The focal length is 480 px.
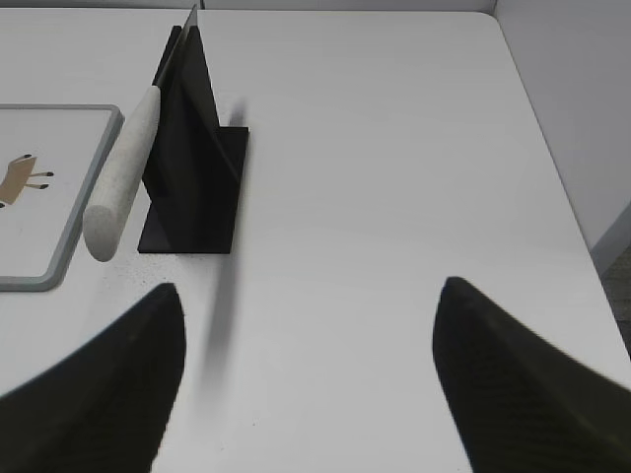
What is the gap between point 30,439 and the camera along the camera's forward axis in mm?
62

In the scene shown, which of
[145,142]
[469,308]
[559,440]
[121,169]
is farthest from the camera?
[145,142]

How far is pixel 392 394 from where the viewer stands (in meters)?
0.339

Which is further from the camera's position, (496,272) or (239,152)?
(239,152)

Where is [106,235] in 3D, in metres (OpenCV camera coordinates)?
(-0.114, 0.009, 0.263)

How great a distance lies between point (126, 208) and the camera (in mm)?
278

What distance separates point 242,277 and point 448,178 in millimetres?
214

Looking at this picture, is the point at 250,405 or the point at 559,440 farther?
the point at 250,405

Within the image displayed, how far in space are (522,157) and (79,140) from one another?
1.432ft

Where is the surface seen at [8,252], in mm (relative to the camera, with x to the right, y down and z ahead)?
(-257, 29, 406)

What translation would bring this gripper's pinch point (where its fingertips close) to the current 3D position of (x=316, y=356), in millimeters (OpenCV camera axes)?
(1, 76, 235)

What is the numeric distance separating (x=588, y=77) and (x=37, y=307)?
1.627ft

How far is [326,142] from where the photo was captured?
0.489 m

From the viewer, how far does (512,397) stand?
0.082m

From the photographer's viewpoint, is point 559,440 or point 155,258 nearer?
point 559,440

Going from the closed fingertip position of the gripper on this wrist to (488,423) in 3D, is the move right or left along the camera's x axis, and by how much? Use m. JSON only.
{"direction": "right", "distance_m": 0.034}

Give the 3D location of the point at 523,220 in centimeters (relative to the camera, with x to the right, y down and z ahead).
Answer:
(18.1, 0.2, 42.9)

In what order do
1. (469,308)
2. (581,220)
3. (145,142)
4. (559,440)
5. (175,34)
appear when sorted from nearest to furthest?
(559,440) → (469,308) → (145,142) → (175,34) → (581,220)

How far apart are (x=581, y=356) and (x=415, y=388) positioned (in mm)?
126

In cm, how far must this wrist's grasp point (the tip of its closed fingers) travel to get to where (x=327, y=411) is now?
23.7

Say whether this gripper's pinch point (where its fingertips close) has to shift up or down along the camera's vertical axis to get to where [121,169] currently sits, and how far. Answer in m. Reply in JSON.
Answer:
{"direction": "up", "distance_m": 0.053}

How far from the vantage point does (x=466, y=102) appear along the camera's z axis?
0.523m

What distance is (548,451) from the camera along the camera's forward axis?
6.9 centimetres

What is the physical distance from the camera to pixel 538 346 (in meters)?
0.087

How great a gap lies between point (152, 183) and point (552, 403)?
317 mm

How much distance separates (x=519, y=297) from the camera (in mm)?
384

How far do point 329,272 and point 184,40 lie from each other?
0.219 metres
